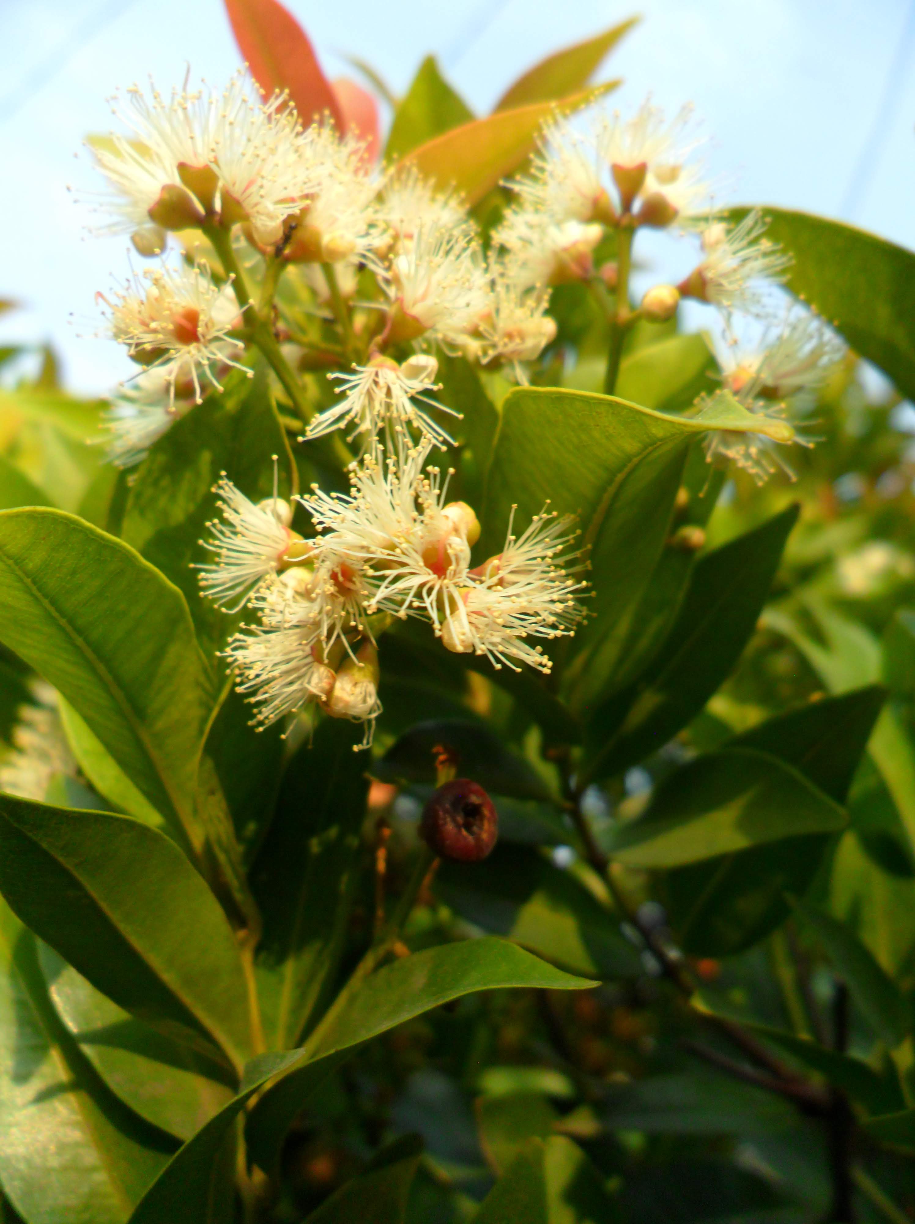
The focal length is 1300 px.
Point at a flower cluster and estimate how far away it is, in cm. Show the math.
Pixel: (382, 358)
Edges: (113, 449), (773, 248)
Size in pixels = sqrt((773 - 113)^2 + (449 - 248)^2) = 690 px
Actual size: about 7.4 cm
Distance from the camera = focal length * actual size / size in pixels = 1300 * 7.4 / 690 = 13.9 cm
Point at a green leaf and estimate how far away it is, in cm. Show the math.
Pixel: (340, 1038)
Edges: (131, 1218), (505, 943)
Size in pixels = sqrt((505 - 131)^2 + (1218 - 943)^2) = 464 px
Actual size: about 4.2 cm
Distance from the camera = focal length * actual size / size in pixels = 1300 * 4.2 / 464 = 11.8 cm
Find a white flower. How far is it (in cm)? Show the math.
Pixel: (207, 162)
Edges: (99, 164), (302, 159)
Size in pixels = sqrt((302 - 99)^2 + (164 - 159)^2) = 203 px
Actual size: about 2.1 cm
Distance from the camera = focal length * actual size / size in pixels = 1300 * 2.1 / 203 = 13.4 cm
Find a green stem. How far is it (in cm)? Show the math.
Pixel: (373, 954)
Edges: (302, 1061), (432, 853)
Size in pixels = sqrt((432 - 302)^2 + (1061 - 853)^2) = 245 px
Actual size: about 2.5 cm
Distance from the camera = focal length * actual size / size in pixels = 1300 * 2.5 / 245 = 13.3 cm
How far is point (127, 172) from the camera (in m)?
0.140
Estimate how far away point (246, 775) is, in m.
0.142
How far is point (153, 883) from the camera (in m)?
0.123
